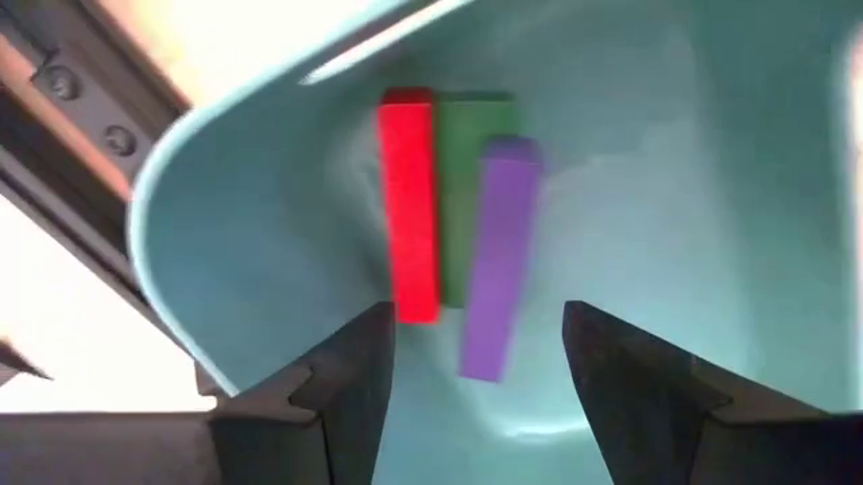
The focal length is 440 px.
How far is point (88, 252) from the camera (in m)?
0.17
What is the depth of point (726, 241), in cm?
15.2
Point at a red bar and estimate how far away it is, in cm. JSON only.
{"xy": [406, 115], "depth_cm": 12.0}
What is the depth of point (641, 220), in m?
0.15
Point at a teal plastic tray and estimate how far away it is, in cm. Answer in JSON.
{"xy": [678, 93], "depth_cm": 13.0}
